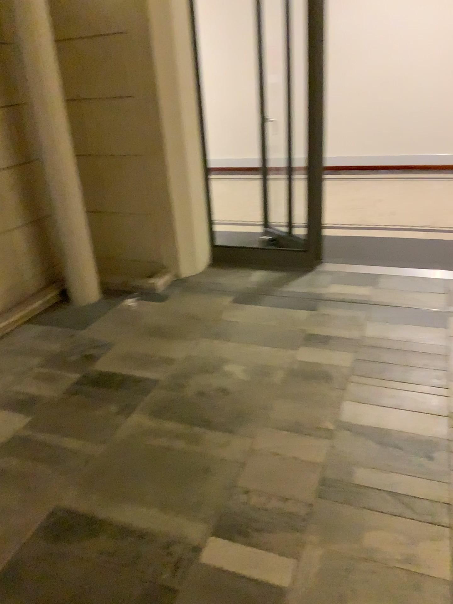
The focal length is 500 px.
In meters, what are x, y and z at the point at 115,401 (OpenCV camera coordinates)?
(-0.53, 0.51, 2.44)

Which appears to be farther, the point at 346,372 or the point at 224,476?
the point at 346,372

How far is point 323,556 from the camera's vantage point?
159cm

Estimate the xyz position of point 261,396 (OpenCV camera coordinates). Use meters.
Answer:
(0.17, 0.48, 2.40)

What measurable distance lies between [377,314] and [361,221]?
6.56 ft

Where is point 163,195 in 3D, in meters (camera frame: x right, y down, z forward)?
(-0.46, -0.72, 3.65)

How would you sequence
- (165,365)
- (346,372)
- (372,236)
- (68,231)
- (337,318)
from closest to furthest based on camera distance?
(346,372), (165,365), (337,318), (68,231), (372,236)

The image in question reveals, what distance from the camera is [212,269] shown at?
13.0ft

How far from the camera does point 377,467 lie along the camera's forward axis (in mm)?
1913

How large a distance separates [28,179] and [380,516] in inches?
126

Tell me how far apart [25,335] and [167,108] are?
1771mm

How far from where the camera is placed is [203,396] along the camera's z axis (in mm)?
2428

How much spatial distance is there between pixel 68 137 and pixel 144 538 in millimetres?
2942

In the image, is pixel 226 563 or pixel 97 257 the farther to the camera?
pixel 97 257

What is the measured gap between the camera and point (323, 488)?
1836 millimetres

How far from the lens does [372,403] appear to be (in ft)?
7.48

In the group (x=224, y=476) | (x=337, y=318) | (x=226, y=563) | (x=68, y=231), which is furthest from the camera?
(x=68, y=231)

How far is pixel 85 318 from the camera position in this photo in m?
3.36

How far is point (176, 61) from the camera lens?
335cm

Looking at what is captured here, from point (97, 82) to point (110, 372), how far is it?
6.85 feet

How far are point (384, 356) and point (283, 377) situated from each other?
1.85 ft

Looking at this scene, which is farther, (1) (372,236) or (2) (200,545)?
(1) (372,236)

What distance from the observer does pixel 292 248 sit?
4016mm
